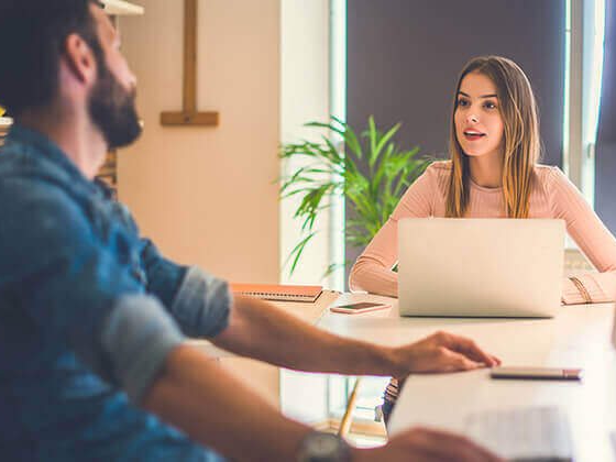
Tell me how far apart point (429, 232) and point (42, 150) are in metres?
0.90

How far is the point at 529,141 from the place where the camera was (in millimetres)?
2347

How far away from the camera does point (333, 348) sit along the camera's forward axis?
143 cm

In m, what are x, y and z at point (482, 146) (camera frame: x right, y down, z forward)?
(0.55, -0.27, 2.32)

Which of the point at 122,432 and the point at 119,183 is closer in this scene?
the point at 122,432

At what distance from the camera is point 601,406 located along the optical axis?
1134 mm

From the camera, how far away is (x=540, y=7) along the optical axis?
11.7 ft

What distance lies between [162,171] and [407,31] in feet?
4.67

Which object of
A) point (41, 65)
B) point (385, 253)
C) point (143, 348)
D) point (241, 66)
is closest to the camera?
point (143, 348)

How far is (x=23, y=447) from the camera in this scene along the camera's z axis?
933 mm

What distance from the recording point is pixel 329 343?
1.43 meters

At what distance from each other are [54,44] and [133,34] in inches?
105

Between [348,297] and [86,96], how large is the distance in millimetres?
1101

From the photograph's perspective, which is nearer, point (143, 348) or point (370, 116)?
point (143, 348)

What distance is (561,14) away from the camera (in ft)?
11.6

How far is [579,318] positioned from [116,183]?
8.64ft

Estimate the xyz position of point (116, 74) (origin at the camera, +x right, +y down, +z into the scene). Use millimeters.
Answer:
(-301, -246, 1172)

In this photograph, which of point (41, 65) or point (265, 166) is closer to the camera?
point (41, 65)

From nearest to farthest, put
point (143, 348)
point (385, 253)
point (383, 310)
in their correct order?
1. point (143, 348)
2. point (383, 310)
3. point (385, 253)

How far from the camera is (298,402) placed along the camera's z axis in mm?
3616

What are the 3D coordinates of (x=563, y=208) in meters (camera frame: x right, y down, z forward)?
(0.80, -0.07, 2.29)

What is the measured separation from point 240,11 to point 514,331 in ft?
7.81

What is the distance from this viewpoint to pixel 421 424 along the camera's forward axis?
1.07 metres
